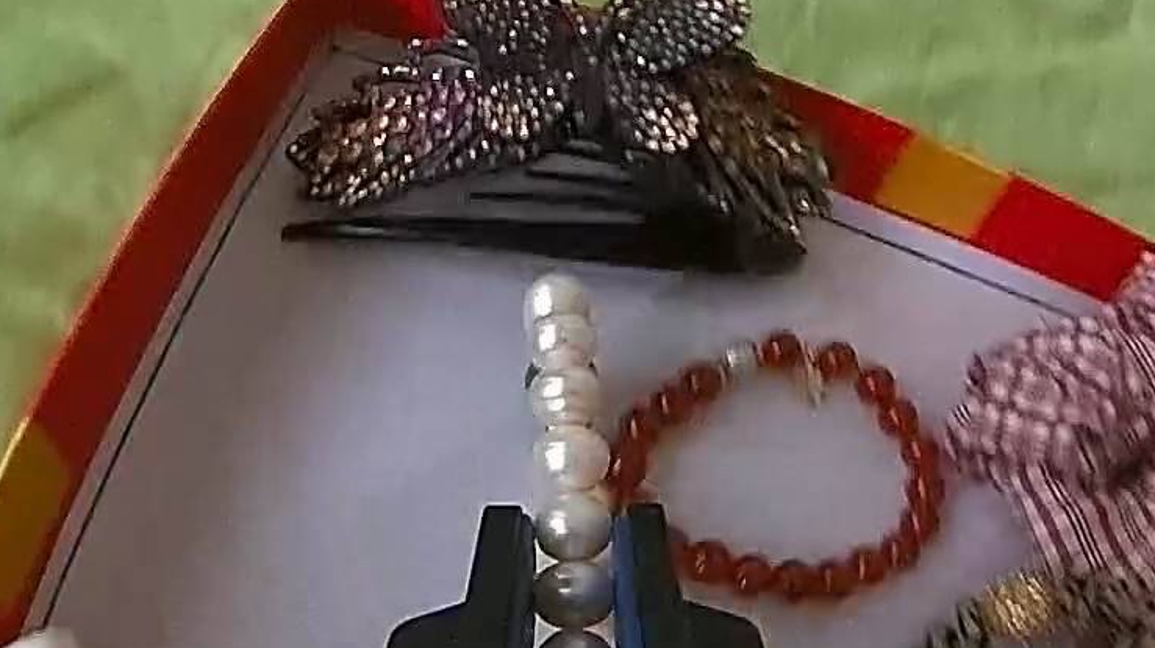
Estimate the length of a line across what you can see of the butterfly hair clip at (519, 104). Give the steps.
Actual size ~ 8.7 cm
Edge pixels: (350, 92), (804, 126)
Apparent size = sqrt((804 - 350)**2 + (126 - 92)**2) = 455 px
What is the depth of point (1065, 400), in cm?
15.6
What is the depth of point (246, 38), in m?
0.19
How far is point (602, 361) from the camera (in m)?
0.17
